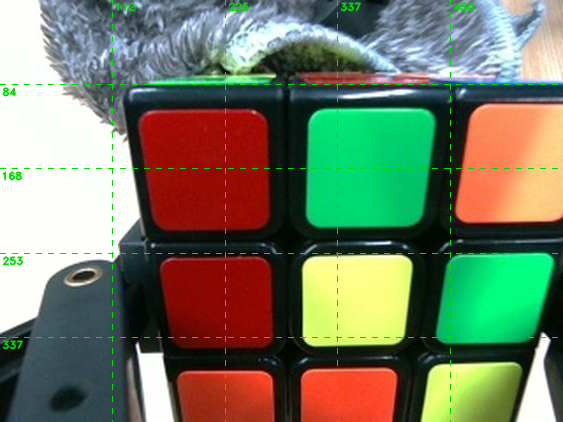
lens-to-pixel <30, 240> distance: 7.9 inches.
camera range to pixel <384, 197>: 2.4 inches.
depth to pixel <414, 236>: 2.5 inches.
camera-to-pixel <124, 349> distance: 2.2 inches.
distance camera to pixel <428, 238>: 2.6 inches.
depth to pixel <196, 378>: 3.0 inches.
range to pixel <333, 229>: 2.5 inches.
